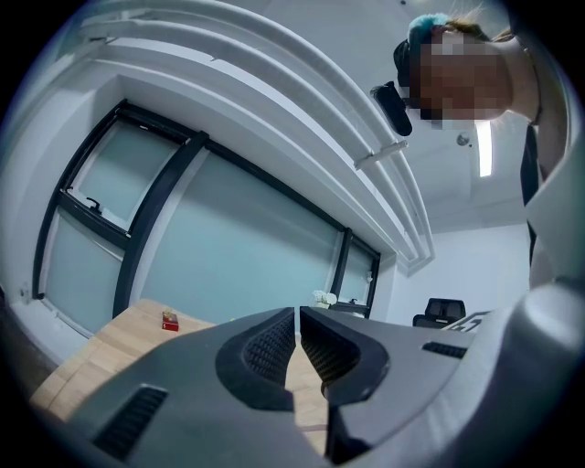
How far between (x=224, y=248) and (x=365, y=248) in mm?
1616

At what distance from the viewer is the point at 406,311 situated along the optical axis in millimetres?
1860

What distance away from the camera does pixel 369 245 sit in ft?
5.789

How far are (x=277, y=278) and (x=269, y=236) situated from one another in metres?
0.333

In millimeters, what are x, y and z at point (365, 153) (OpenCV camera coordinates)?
(490, -571, 802)

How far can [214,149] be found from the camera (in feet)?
2.679

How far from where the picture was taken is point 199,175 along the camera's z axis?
79.0 centimetres

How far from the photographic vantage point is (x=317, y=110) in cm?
62.6

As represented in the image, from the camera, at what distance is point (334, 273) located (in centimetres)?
138.2

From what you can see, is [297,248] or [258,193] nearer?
[258,193]

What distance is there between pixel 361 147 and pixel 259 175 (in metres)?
0.768

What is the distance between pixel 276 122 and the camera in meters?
0.768

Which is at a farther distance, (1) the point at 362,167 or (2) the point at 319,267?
(2) the point at 319,267

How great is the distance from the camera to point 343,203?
3.635ft

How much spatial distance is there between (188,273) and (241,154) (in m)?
0.889

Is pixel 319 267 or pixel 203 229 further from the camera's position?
pixel 319 267

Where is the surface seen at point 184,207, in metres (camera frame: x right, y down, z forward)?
(-0.696, -0.183, 0.728)
